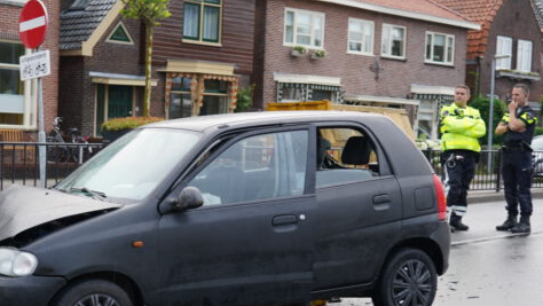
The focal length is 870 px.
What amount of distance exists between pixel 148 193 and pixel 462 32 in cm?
3524

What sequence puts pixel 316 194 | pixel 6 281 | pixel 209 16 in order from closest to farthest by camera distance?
pixel 6 281, pixel 316 194, pixel 209 16

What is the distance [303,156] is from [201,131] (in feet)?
2.59

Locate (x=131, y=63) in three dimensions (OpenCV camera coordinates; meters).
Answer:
(-4.27, -2.72, 26.22)

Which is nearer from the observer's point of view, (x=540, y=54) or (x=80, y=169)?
(x=80, y=169)

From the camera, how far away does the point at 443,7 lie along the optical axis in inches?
1575

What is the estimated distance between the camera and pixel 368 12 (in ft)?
114

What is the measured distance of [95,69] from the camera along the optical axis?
25.1 m

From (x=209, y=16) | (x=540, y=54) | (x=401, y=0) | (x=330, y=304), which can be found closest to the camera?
(x=330, y=304)

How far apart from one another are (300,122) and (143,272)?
170 centimetres

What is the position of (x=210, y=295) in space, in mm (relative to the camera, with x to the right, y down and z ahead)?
(-406, 944, 5717)

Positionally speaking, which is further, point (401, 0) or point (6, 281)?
point (401, 0)

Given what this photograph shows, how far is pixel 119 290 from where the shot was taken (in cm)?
539

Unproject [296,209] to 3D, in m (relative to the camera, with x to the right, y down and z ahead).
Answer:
(0.17, 0.40, 6.11)

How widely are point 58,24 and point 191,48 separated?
203 inches

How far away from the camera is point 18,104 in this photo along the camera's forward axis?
22.9 metres

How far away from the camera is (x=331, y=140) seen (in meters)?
6.69

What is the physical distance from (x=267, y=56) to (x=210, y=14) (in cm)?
299

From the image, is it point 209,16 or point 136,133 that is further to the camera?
point 209,16

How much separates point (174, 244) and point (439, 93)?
3319 centimetres

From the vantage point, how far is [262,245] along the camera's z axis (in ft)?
19.4

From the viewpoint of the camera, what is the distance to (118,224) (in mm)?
5391

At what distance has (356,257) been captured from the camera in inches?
255
